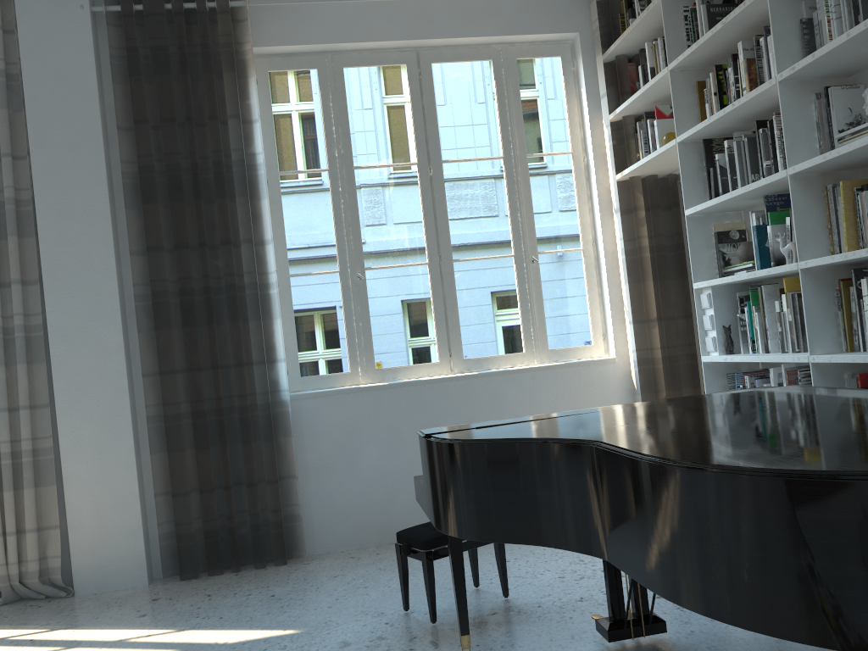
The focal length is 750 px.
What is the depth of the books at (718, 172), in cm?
372.3
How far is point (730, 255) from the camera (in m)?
3.746
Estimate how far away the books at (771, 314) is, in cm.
338.1
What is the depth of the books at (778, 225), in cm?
335.1
